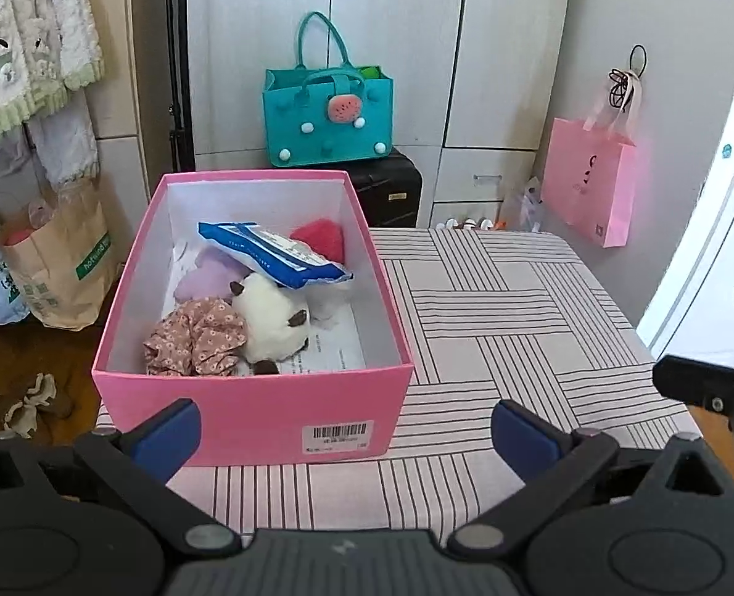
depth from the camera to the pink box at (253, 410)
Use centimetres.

around 27.8 centimetres

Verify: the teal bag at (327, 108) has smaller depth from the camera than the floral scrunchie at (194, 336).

no

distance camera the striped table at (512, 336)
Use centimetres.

around 47.9 centimetres

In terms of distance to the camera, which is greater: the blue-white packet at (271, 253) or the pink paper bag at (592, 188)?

the pink paper bag

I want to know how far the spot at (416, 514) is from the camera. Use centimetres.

around 31.3 centimetres

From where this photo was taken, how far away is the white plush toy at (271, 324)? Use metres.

around 0.378 metres

